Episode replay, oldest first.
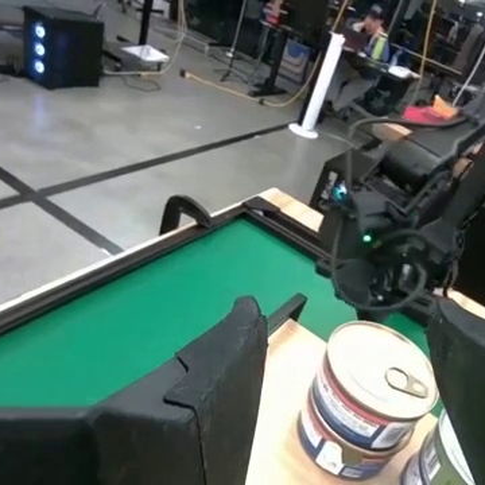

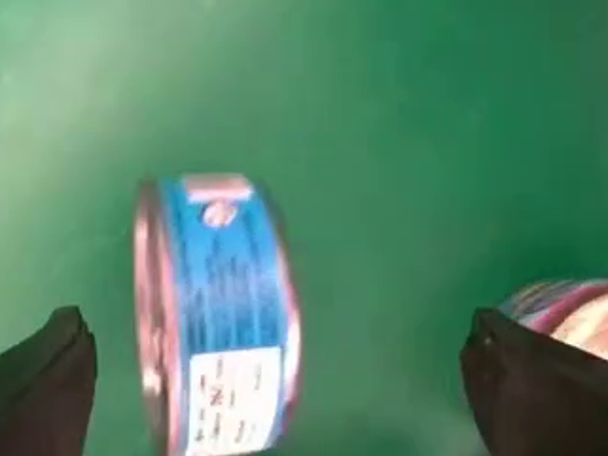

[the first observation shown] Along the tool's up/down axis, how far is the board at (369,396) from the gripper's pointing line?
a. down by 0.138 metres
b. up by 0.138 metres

a. down by 0.138 metres

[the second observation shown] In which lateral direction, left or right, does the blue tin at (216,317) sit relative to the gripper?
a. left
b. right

a. left

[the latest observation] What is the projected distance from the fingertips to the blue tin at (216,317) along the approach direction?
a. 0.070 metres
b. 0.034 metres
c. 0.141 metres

b. 0.034 metres

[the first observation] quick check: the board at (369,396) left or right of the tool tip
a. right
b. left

a. right

